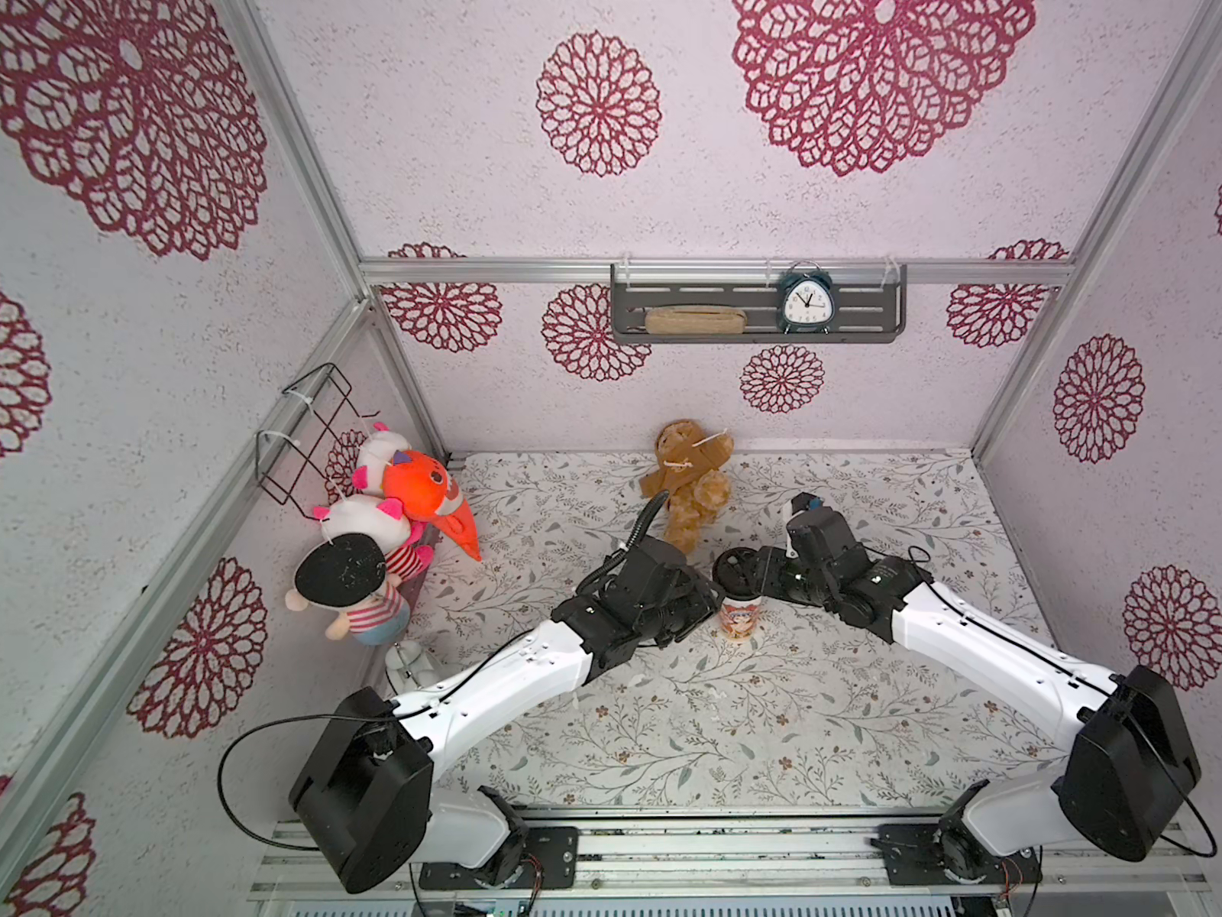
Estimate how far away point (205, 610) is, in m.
0.67
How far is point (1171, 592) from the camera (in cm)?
79.8
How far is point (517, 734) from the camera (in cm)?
86.1
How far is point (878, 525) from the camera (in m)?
1.12
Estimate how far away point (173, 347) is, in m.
0.63
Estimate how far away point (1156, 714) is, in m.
0.43
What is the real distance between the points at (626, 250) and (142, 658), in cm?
80.8
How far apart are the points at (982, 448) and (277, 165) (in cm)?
134.4
